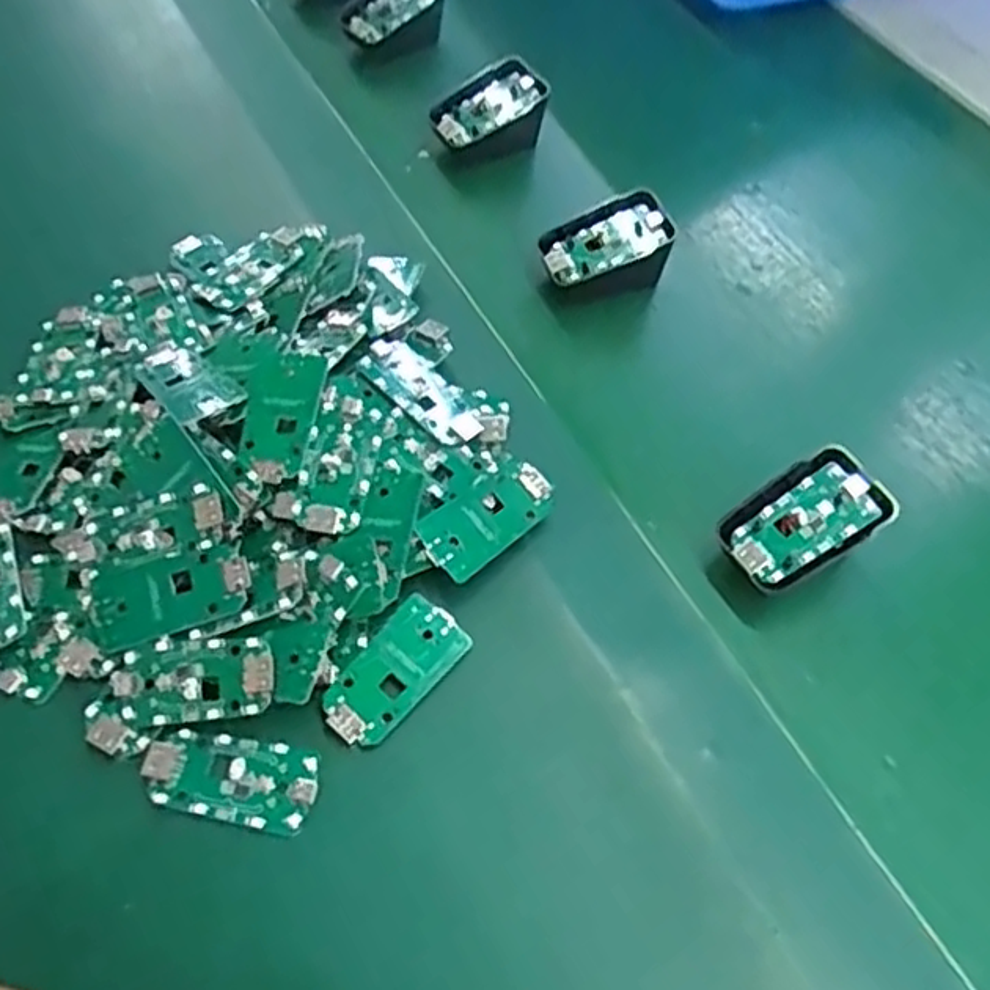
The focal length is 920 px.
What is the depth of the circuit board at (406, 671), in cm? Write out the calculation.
Opposite edges: (447, 611), (332, 732)
True span ≈ 6.6 cm
Span in the image = √((447 - 332)² + (732 - 611)²) = 167 px
Depth = focal length × true span / span in the image = 920 × 6.6 / 167 = 36.4 cm
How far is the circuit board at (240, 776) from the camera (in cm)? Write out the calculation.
Opposite edges: (144, 754), (316, 798)
True span ≈ 6.6 cm
Span in the image = √((316 - 144)² + (798 - 754)²) = 178 px
Depth = focal length × true span / span in the image = 920 × 6.6 / 178 = 34.1 cm
